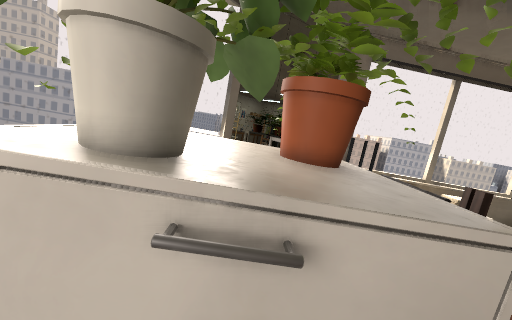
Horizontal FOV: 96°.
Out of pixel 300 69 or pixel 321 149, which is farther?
pixel 300 69

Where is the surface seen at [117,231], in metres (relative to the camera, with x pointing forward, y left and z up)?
(0.203, 0.122, -0.063)

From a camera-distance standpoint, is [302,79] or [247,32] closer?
[302,79]

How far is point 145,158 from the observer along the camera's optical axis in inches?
9.82

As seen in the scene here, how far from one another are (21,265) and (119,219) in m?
0.098

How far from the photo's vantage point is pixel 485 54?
121.39 inches

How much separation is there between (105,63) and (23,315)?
24.5 cm

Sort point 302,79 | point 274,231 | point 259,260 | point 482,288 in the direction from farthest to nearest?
point 302,79 → point 482,288 → point 274,231 → point 259,260

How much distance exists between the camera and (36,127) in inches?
12.11

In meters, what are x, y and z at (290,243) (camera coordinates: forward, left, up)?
(0.207, -0.031, -0.075)

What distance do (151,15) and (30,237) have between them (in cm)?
22.3

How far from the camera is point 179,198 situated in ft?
0.664

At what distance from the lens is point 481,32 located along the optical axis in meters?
2.594

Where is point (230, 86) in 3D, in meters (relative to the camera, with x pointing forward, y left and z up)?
(2.490, 0.276, 0.795)

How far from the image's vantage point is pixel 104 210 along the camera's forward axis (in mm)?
200

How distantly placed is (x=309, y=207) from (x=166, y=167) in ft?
0.470

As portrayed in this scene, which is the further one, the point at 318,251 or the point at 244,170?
the point at 244,170

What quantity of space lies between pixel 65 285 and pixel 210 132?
1588.42 inches

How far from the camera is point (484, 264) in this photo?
0.226 m

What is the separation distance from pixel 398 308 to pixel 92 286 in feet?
0.966

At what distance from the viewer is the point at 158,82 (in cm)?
23.5

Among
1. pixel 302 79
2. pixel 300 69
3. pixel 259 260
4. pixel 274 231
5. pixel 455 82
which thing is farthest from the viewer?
pixel 455 82

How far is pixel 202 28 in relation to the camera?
246 mm
